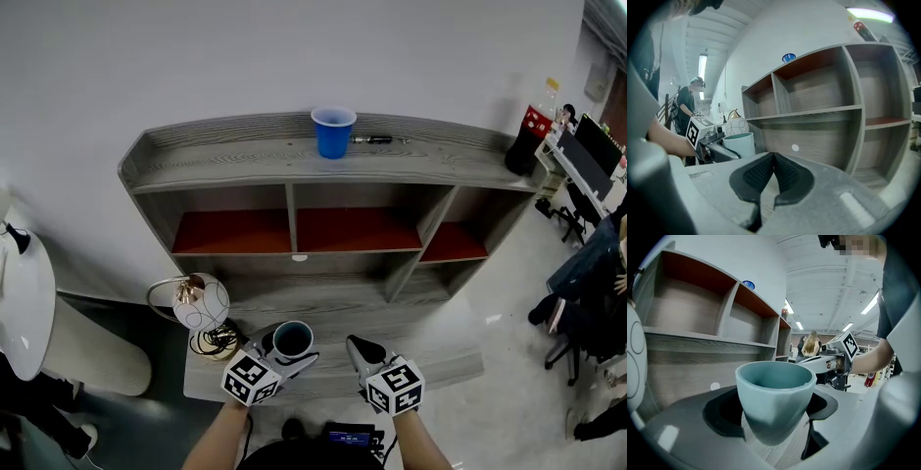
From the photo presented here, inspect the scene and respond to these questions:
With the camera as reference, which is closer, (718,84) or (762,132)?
(762,132)

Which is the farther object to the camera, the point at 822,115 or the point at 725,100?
the point at 725,100

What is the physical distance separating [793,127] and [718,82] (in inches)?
105.85

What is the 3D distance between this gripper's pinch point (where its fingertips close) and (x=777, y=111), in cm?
21.6

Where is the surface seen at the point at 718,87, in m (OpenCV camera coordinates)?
(-1.727, -0.932, 1.701)

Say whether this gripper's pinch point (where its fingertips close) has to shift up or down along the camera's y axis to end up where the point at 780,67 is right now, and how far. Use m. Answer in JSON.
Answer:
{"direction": "up", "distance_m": 0.273}

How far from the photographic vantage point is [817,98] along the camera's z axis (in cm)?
30.7

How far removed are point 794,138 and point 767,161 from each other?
363 millimetres

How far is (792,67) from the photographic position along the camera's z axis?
270mm

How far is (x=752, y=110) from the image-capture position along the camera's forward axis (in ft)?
1.82

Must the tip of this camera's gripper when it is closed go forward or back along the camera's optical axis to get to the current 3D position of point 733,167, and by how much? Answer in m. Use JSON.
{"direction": "back", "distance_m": 0.058}

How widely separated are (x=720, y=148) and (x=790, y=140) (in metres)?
0.39

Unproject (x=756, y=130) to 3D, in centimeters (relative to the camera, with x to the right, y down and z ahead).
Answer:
(-15.1, 11.2, 57.4)

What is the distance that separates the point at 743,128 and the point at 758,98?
33.1 centimetres

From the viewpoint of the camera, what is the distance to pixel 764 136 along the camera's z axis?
0.59 meters

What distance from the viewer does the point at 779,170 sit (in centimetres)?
8.6

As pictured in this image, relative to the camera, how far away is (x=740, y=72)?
0.76 m

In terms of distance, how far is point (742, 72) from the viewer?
0.72m

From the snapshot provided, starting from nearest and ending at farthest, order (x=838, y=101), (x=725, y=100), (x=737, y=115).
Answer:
(x=838, y=101) → (x=737, y=115) → (x=725, y=100)

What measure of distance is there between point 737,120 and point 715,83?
3.08 meters

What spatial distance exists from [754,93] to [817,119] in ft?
1.64

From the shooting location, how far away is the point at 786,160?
8.0cm

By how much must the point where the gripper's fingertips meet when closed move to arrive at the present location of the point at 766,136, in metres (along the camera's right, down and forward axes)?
(-0.057, 0.108, 0.463)

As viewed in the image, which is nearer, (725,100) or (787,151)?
(787,151)

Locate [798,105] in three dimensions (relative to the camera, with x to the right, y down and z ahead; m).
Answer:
(0.133, -0.066, 0.376)

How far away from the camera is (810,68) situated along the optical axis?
0.28 meters

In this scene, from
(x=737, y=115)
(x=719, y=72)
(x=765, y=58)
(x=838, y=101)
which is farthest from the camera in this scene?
(x=719, y=72)
